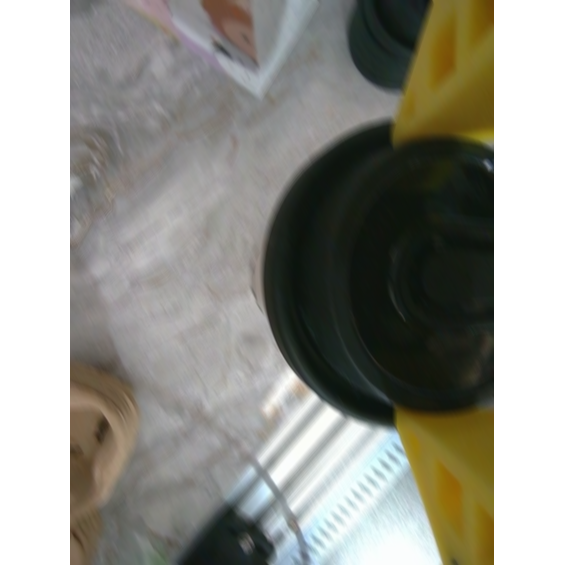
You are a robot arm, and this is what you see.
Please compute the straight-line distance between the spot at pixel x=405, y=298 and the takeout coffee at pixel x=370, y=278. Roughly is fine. about 0.01 m
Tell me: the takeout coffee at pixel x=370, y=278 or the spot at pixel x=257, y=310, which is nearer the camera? the takeout coffee at pixel x=370, y=278
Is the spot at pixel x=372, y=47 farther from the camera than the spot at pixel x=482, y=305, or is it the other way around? the spot at pixel x=372, y=47
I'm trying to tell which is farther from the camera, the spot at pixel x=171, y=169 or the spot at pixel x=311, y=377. the spot at pixel x=171, y=169
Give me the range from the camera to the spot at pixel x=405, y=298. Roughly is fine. about 0.08 m
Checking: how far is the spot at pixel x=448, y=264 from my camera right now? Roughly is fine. about 0.08 m
